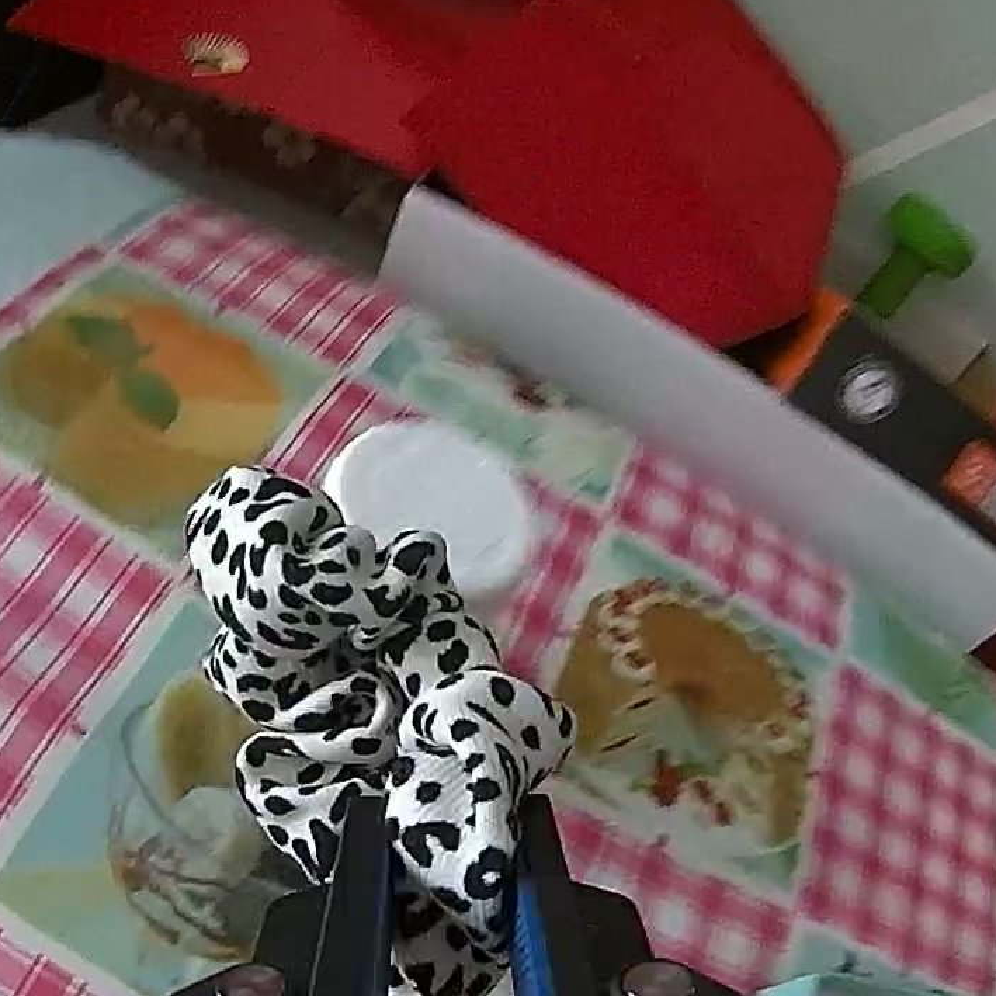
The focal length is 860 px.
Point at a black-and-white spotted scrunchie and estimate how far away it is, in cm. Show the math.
Location: (358, 666)
Edges: (253, 811), (490, 635)
Size in the image = sqrt((490 - 253)**2 + (811 - 635)**2) = 295 px
True size ~ 4.6 cm
Distance from the camera = focal length * true size / size in the image = 860 * 4.6 / 295 = 13.4 cm
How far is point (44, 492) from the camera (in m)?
0.268
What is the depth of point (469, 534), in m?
0.190
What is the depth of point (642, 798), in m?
0.285
